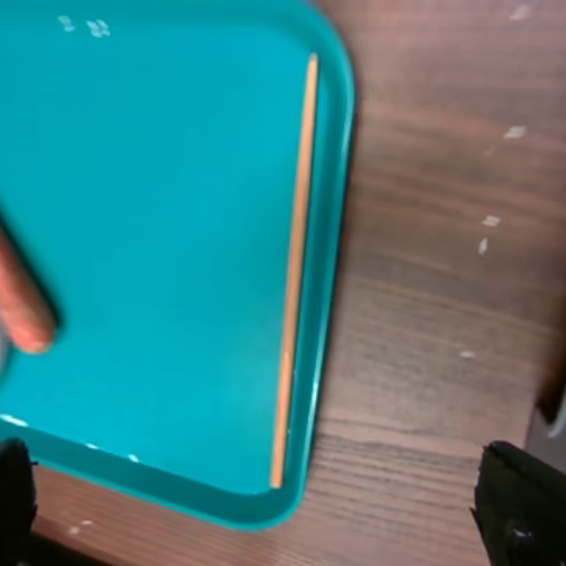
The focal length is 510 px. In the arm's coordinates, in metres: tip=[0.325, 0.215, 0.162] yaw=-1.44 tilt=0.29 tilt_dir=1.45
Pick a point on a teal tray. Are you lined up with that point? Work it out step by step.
Teal tray: pixel (117, 104)
Going straight down, the gripper lands at: (355, 234)
Offset right in the image ≈ -0.126 m
Offset up in the image ≈ 0.059 m
Image right, in the arm's axes = (cos(yaw), sin(yaw)) = (cos(-1.44), sin(-1.44)) = (0.130, -0.991)
Image up, in the arm's axes = (-sin(yaw), cos(yaw)) = (0.991, 0.130)
Move = offset right * image right + offset up * image up = -0.126 * (0.130, -0.991) + 0.059 * (0.991, 0.130) = (0.042, 0.133) m
Goal = tip + move = (0.325, 0.215) + (0.042, 0.133) = (0.367, 0.348) m
Length of the move = sqrt(0.042^2 + 0.133^2) = 0.139 m
Lined up (within 0.02 m)? 0.139 >= 0.02, so no
